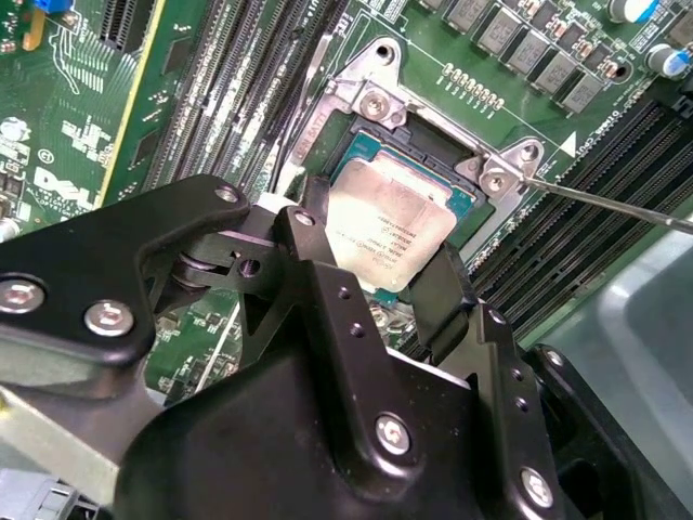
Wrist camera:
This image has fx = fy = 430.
depth to the thin lever @ (604, 203): 11 centimeters.
pixel (283, 411) camera range: 7 centimeters.
the open socket @ (476, 163) distance from lens: 14 centimeters.
